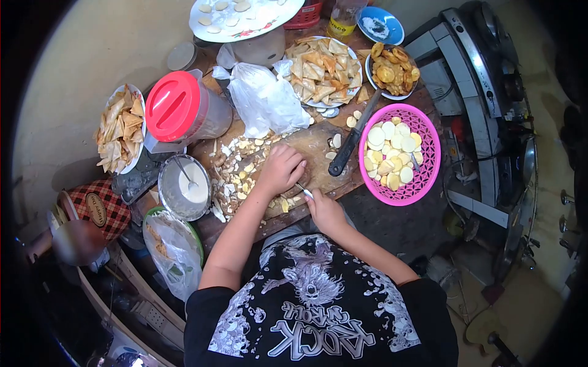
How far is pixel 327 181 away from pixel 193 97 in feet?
1.25

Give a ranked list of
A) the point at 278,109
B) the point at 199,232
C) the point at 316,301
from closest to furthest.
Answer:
the point at 316,301
the point at 278,109
the point at 199,232

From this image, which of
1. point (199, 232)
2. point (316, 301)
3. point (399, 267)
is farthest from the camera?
point (199, 232)

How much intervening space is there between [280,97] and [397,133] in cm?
33.3

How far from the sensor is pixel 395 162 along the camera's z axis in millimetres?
481

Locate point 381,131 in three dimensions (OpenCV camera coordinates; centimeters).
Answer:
(21.8, -14.6, 47.2)

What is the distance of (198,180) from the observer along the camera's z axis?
1.651 feet

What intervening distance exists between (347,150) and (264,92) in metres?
0.23

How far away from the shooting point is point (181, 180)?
483 mm

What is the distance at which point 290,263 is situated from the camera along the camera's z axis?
0.32m

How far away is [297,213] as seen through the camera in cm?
53.6

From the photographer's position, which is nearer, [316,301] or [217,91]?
[316,301]

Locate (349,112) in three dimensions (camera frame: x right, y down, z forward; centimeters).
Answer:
(13.2, -20.0, 48.7)

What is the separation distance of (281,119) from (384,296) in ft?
1.38

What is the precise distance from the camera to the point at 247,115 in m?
0.41

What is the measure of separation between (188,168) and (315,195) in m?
0.37

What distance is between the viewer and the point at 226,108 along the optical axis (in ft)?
1.53

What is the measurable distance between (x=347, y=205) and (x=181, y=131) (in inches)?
49.17

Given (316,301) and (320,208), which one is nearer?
(316,301)

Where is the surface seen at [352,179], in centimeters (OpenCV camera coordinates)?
(14.0, -1.3, 51.5)

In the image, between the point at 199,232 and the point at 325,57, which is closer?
the point at 325,57

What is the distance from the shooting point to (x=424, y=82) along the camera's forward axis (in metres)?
1.14

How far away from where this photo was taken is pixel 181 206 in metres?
0.47
